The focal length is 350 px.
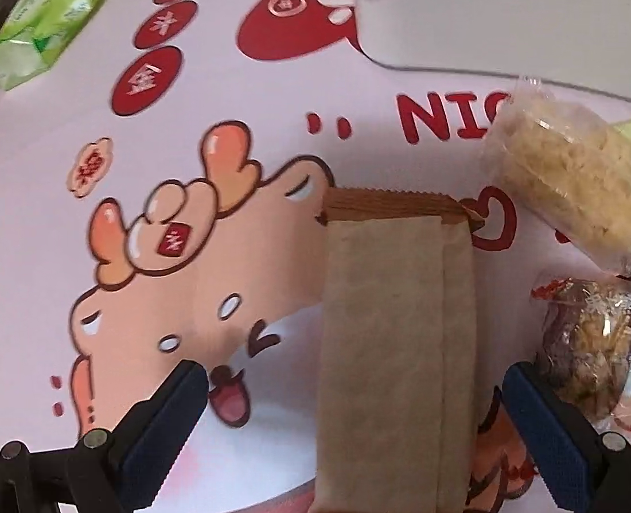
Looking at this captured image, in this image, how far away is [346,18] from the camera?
18.1cm

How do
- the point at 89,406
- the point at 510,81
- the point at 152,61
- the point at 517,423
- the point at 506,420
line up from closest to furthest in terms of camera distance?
the point at 517,423 → the point at 506,420 → the point at 89,406 → the point at 510,81 → the point at 152,61

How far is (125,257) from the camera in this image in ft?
0.488

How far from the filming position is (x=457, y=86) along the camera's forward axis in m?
0.155

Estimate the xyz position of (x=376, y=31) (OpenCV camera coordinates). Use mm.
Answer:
(25, -103, 137)

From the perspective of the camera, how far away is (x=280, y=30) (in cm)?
18.3

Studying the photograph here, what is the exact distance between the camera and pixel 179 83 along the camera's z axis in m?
0.179

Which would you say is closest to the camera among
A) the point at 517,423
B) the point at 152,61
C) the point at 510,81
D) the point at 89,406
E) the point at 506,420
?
the point at 517,423

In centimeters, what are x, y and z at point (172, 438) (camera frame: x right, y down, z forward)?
(-4.1, 5.1, 8.5)

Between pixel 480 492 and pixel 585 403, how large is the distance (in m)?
0.052

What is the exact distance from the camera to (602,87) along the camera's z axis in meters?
0.138

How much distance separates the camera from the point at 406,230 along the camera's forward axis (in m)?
0.121

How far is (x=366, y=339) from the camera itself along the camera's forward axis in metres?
0.112

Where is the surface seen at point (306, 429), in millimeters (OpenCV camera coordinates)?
(-5, 63, 118)

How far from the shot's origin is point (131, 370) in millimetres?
133

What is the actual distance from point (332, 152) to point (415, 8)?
0.075m

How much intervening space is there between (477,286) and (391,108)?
9.1cm

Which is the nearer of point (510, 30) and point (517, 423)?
point (517, 423)

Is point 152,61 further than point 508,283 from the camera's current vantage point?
Yes

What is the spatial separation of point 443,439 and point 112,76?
0.918 feet

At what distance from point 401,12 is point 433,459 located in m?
0.171

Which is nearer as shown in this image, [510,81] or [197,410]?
[197,410]

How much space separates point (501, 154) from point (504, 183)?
0.048ft
